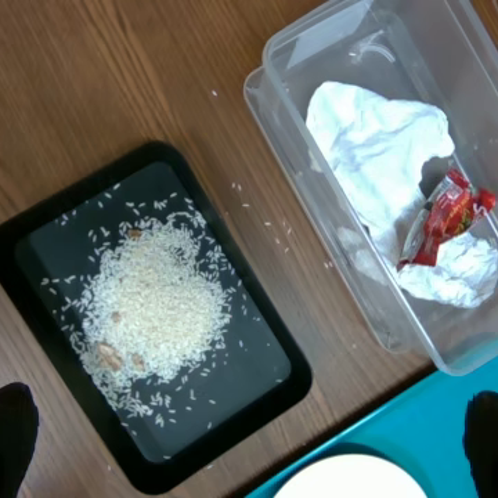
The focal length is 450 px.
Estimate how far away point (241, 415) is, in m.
0.437
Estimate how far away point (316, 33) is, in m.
0.383
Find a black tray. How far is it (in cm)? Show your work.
Pixel: (40, 246)
Endpoints: (70, 187), (235, 443)
Size in pixels = sqrt((235 - 70)^2 + (443 - 187)^2) = 305 px
Real size ≈ 28.7 cm
Distance = focal length * real size / size in pixels = 450 * 28.7 / 305 = 42.3 cm
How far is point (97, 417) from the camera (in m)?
0.412
